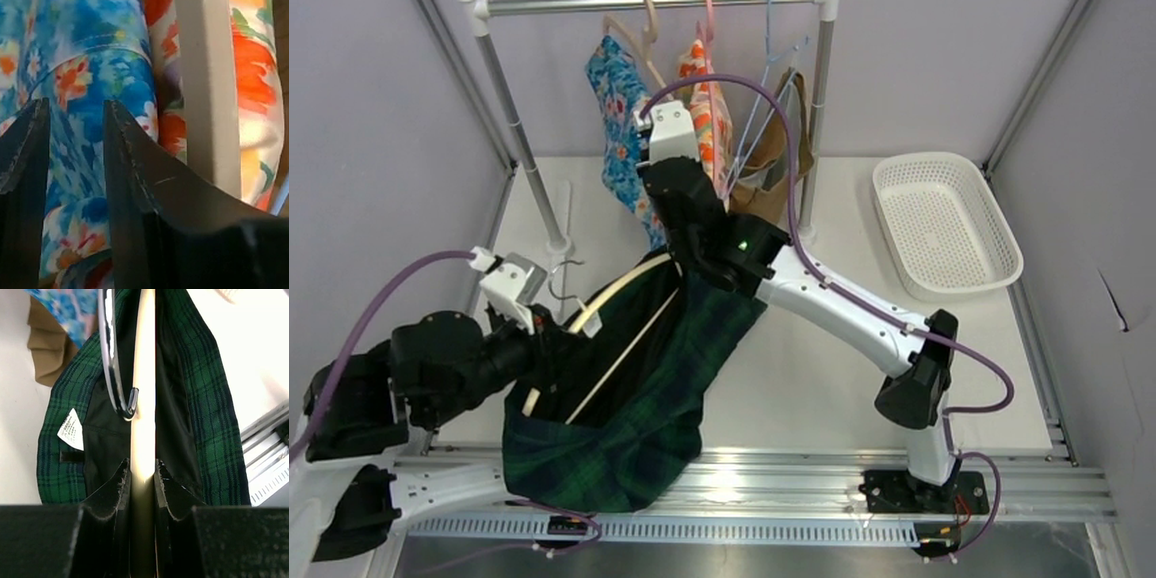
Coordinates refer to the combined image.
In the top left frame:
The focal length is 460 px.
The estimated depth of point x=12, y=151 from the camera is 10.7 centimeters.
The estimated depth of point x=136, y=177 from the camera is 10.2 centimeters.
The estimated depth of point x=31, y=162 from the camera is 11.3 centimeters.
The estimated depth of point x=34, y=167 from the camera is 10.8 centimeters.
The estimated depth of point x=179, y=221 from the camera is 7.5 centimeters.
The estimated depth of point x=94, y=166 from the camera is 17.4 centimeters.
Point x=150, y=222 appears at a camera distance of 7.9 centimeters.
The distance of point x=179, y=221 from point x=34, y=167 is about 4.6 centimeters.
